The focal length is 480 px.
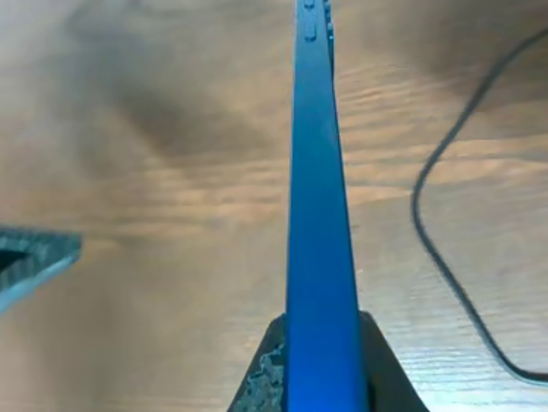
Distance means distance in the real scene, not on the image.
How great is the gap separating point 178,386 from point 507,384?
259mm

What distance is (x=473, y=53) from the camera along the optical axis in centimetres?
34.9

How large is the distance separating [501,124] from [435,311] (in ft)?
0.471

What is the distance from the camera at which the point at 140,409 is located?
0.426m

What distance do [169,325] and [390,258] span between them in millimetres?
202

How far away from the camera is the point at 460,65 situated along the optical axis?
0.352 metres

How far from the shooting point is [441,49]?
0.360 m

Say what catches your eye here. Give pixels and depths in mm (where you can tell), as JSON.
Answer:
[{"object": "phone", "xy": [319, 174]}, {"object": "charger", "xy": [417, 218], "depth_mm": 349}]

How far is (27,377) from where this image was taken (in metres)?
0.487

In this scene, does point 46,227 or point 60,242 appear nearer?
point 60,242

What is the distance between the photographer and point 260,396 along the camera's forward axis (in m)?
0.070

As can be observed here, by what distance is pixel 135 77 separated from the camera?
0.491m

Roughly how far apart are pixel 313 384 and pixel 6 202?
0.561 m

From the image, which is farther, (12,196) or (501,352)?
(12,196)

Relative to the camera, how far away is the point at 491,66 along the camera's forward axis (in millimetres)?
342

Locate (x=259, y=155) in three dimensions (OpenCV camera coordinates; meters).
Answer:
(-0.012, -0.044, 0.415)

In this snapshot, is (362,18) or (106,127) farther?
(106,127)

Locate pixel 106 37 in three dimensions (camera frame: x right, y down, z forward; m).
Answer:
(-0.179, -0.181, 0.518)
